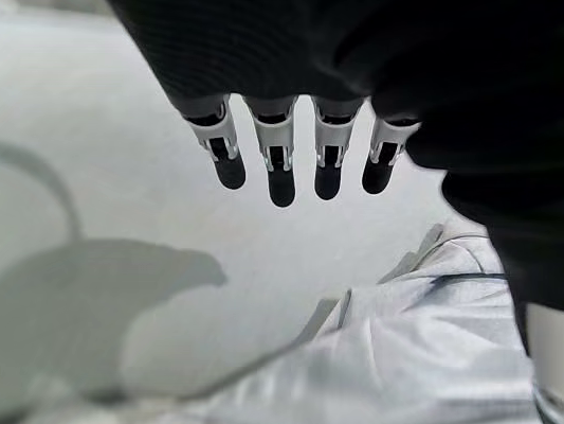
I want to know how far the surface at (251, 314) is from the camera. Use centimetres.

27.5 cm

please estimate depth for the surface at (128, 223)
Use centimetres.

23.3 cm

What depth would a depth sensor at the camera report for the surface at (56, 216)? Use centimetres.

21.4 cm

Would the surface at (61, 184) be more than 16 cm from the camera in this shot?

yes

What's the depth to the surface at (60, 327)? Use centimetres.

21.2 cm

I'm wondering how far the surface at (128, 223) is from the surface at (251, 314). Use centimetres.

11.9 cm

